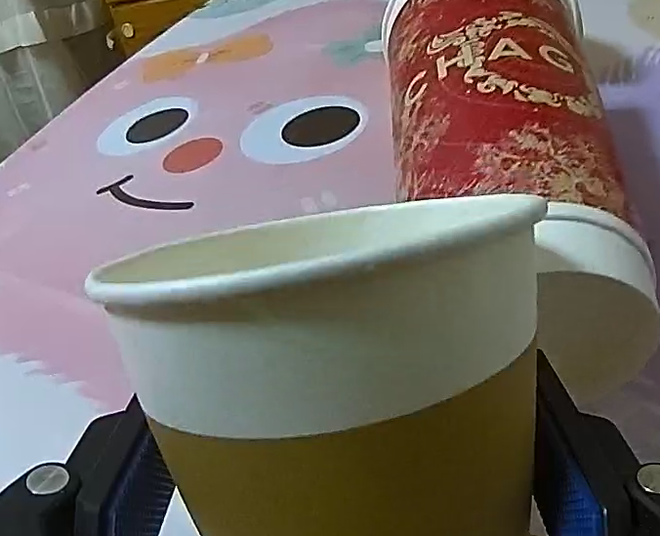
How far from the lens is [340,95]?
320 mm

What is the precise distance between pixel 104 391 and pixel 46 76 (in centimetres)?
129.4

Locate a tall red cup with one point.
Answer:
(499,105)

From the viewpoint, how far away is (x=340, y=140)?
28.4 cm

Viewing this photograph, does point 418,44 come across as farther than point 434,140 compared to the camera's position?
Yes

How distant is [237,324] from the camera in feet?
0.21

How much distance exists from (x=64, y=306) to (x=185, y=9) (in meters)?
1.05

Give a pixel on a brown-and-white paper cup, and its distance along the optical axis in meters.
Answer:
(348,442), 0.068 meters

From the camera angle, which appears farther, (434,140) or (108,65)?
(108,65)

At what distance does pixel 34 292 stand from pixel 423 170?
0.602 ft

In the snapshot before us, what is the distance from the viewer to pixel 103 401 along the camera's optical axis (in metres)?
0.19

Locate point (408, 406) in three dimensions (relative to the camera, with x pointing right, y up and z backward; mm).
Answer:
(9, -16, -68)

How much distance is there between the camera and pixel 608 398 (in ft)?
0.51

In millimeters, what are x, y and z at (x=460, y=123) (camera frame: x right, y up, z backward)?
(35, 38, -155)

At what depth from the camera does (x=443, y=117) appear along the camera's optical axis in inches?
6.36

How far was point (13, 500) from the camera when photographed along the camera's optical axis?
7.3cm

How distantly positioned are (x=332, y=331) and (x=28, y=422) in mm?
173

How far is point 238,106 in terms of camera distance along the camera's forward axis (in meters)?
0.34

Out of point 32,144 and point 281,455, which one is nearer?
point 281,455
